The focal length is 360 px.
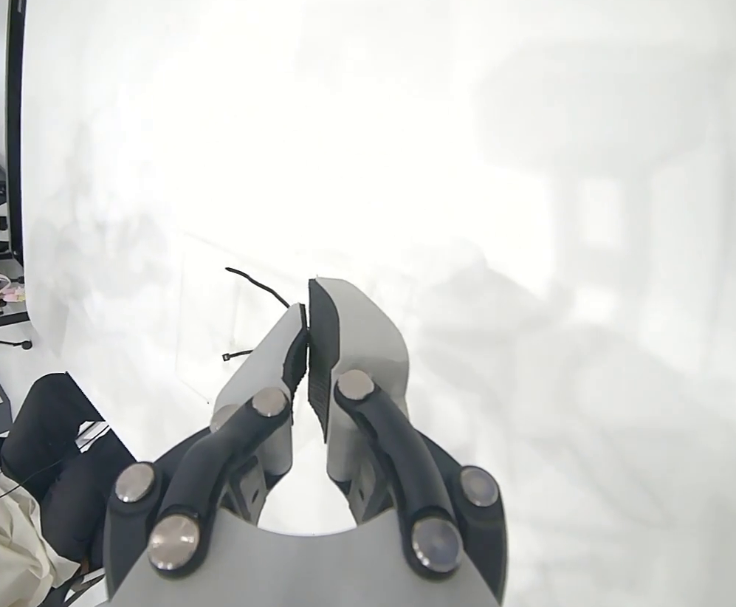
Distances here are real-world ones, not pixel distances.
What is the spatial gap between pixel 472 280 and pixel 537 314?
1.13 inches

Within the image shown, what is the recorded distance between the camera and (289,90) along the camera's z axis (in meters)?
0.178

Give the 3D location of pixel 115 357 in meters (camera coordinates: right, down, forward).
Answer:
(-0.248, 0.055, 0.325)

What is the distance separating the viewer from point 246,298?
22.6 cm

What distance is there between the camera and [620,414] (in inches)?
5.83

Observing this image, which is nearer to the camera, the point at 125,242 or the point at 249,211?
the point at 249,211

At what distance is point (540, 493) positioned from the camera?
170mm

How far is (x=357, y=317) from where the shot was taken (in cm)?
10.0

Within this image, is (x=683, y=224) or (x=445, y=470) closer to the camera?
(x=445, y=470)

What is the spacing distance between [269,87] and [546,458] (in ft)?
0.751

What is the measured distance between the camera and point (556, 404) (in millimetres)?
158

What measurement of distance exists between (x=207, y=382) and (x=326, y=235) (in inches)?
6.25

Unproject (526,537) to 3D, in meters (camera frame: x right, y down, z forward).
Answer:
(0.073, 0.109, 0.178)

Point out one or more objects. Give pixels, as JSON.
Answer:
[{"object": "thin black zip tie", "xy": [260, 286]}]

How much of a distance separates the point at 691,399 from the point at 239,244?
0.740 feet

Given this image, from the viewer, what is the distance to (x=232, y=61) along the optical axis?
0.619 feet

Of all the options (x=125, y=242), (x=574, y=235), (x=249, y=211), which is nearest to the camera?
(x=574, y=235)

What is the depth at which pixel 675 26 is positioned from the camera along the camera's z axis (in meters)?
0.111
